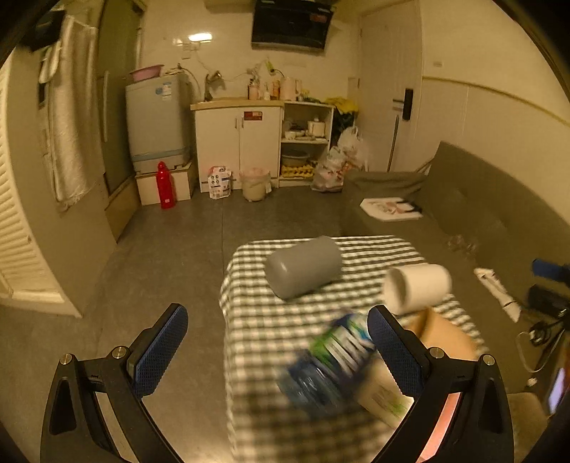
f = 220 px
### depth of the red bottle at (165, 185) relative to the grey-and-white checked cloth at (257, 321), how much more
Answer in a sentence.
Behind the grey-and-white checked cloth at (257, 321), at a greater camera distance, sits the red bottle at (165, 185), by 122.4 centimeters.

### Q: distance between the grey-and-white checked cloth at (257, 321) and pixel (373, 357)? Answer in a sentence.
The grey-and-white checked cloth at (257, 321) and pixel (373, 357) are 15.8 centimeters apart.

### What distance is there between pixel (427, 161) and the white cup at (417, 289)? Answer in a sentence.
The actual distance between pixel (427, 161) and the white cup at (417, 289) is close to 128.5 centimeters.

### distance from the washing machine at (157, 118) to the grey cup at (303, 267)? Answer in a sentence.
The washing machine at (157, 118) and the grey cup at (303, 267) sit about 166.7 centimeters from each other.

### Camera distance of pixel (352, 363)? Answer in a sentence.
Relative to the camera, pixel (352, 363) sits at a depth of 17.1 centimeters.

